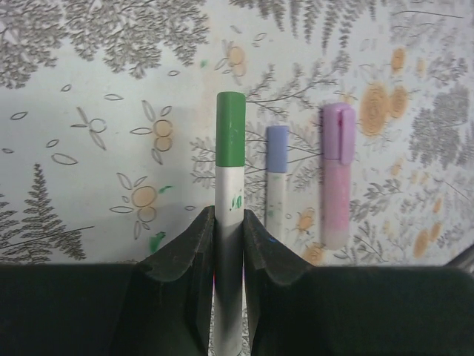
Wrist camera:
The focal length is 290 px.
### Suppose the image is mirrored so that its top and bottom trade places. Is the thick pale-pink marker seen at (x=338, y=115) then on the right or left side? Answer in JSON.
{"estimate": "right"}

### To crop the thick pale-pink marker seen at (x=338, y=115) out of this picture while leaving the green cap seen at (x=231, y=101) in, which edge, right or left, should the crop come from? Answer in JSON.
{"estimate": "right"}

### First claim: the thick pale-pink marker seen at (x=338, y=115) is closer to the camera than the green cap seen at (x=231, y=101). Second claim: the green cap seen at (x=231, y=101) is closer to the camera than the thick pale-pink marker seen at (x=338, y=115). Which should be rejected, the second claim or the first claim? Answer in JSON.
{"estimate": "the first claim"}

